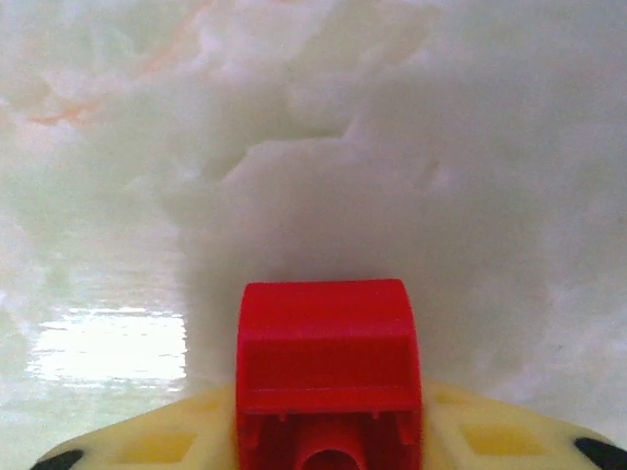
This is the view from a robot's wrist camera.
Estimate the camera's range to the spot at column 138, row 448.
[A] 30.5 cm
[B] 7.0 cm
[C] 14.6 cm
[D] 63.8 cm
B

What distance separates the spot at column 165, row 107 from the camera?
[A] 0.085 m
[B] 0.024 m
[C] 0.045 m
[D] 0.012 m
A

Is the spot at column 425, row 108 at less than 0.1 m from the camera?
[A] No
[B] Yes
B

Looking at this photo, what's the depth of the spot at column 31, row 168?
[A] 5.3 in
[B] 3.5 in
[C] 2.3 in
B

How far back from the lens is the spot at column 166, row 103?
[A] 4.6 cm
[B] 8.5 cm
B

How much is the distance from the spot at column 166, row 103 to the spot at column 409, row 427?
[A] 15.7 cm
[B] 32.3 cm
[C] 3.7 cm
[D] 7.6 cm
D

